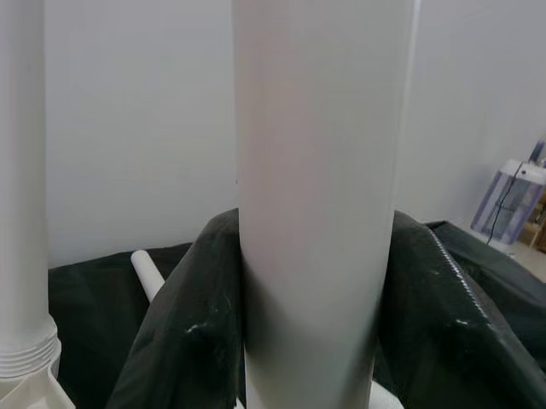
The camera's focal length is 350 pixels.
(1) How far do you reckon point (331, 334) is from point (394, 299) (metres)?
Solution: around 0.014m
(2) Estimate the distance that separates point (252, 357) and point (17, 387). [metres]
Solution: around 0.292m
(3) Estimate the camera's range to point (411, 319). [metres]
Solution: around 0.060m
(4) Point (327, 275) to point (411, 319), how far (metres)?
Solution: around 0.016m
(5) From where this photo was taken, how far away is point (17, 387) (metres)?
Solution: around 0.266m
